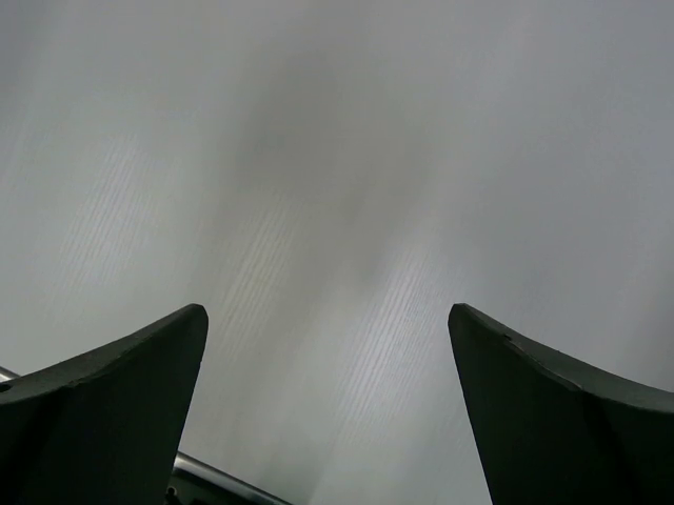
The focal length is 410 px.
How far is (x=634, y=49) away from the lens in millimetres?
325

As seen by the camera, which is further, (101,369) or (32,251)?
(32,251)

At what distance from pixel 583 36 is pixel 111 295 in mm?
448

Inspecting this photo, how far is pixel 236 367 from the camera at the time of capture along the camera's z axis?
0.357 metres

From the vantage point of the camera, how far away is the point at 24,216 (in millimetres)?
357

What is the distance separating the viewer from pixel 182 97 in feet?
1.130

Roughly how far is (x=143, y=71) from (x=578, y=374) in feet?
1.252

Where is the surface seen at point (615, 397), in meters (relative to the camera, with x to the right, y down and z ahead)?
(0.048, 0.024, 0.070)

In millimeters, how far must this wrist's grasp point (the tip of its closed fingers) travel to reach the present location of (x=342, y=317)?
203

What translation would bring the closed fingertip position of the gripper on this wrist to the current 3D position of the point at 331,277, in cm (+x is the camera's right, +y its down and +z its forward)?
(-0.1, -0.2, 19.9)

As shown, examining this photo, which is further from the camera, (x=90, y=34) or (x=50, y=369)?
(x=90, y=34)

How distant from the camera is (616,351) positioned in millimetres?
340

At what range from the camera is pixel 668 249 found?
332 mm

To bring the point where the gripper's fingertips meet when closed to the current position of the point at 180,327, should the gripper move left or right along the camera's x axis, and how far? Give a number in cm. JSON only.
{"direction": "left", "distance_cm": 4.3}

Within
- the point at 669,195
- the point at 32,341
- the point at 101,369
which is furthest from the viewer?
the point at 32,341

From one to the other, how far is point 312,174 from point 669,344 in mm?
328

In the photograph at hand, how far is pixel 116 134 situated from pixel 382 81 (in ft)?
0.753

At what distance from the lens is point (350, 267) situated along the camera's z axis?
346 mm

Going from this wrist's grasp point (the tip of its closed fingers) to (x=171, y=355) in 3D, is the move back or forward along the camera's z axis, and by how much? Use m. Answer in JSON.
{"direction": "back", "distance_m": 0.033}

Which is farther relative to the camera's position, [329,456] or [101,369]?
[329,456]

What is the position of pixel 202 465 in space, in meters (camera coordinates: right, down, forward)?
(-0.119, 0.186, 0.363)

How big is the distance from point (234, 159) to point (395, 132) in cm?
13.6

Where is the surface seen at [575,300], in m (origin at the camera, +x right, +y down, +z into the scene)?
(0.198, 0.037, 0.339)

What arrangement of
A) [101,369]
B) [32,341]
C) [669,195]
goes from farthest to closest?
[32,341] → [669,195] → [101,369]

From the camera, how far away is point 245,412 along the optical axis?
1.178 ft

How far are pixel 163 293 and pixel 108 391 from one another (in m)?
0.291

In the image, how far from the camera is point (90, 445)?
78 millimetres
